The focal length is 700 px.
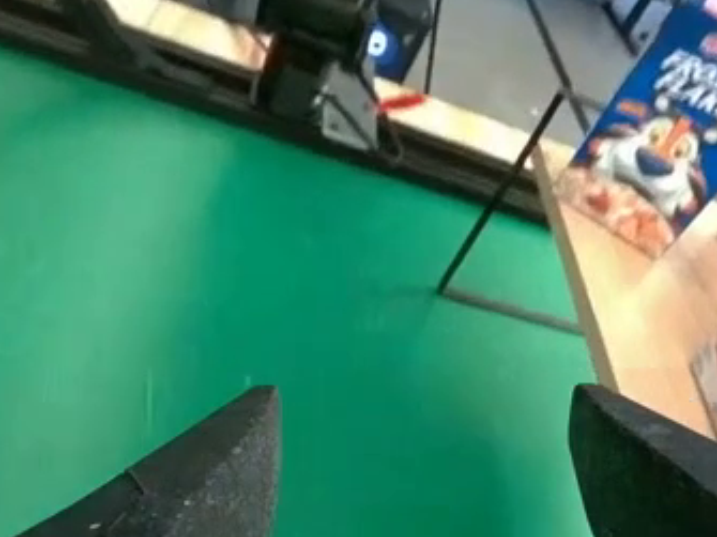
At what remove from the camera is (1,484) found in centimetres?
31.6

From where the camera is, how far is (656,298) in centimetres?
35.9

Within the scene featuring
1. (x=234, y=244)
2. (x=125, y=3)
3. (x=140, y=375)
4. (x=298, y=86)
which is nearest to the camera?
(x=140, y=375)

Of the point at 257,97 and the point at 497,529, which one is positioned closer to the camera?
the point at 497,529

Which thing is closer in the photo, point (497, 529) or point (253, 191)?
point (497, 529)

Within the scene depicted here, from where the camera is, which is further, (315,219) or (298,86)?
(298,86)

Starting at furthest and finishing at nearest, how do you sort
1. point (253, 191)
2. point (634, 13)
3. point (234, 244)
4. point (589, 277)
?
1. point (634, 13)
2. point (253, 191)
3. point (234, 244)
4. point (589, 277)

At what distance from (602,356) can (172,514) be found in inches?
11.00

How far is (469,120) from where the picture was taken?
0.766 m

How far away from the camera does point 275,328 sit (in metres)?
0.449

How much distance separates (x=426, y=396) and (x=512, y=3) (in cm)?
385.0

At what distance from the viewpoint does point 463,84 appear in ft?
9.280

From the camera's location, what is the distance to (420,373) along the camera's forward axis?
46.7 centimetres

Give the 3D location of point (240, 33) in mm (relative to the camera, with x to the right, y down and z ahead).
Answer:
(-117, -235, 712)

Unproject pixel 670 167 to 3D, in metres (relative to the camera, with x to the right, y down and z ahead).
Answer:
(0.169, -0.054, 0.372)

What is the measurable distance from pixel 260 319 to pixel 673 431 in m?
0.380

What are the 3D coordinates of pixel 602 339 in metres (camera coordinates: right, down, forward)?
(0.113, 0.033, 0.317)

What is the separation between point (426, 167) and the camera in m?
0.638

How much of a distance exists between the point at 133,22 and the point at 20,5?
0.097 m

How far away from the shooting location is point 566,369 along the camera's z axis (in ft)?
1.732

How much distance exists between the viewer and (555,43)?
11.766 ft

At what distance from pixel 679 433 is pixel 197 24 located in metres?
0.683

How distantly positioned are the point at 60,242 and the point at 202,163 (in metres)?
0.144
